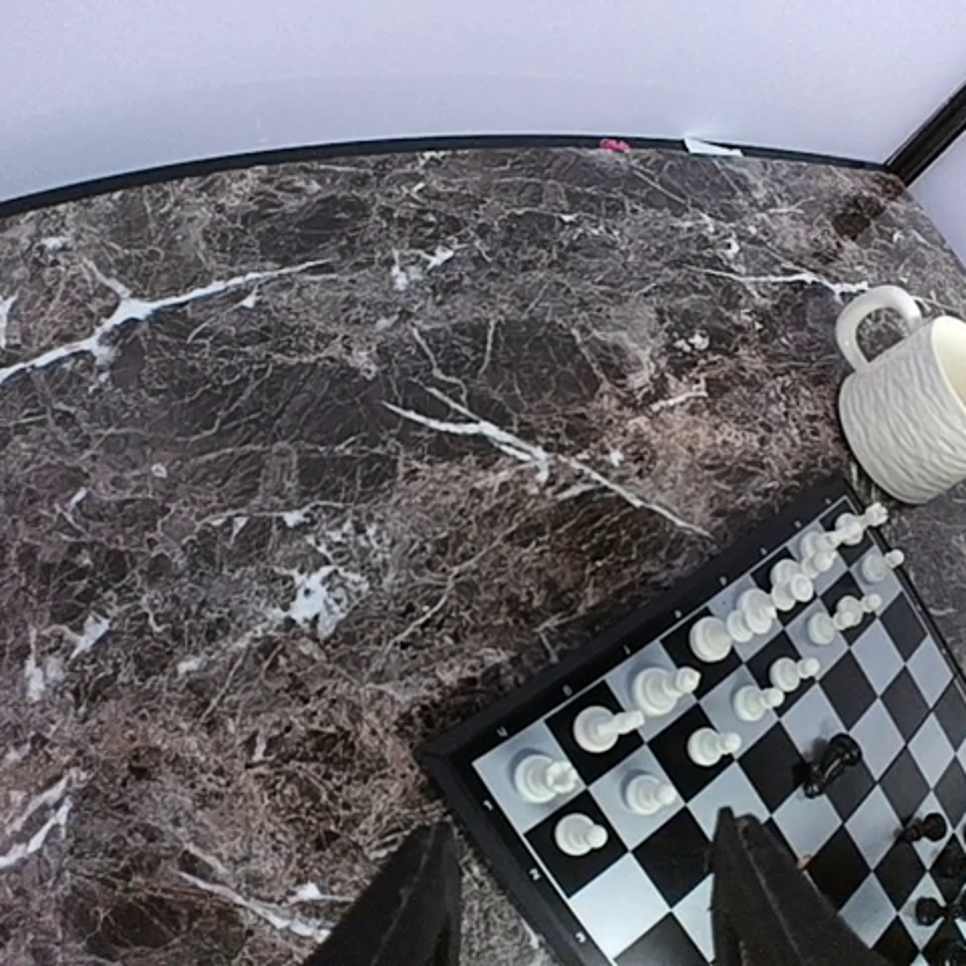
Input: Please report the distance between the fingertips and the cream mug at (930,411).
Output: Something like 0.353 m.
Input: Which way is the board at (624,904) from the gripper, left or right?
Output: I'm going with right.
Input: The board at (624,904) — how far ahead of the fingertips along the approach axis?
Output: 0.085 m.
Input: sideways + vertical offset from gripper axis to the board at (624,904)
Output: The gripper should go 0.018 m to the right and 0.155 m down.
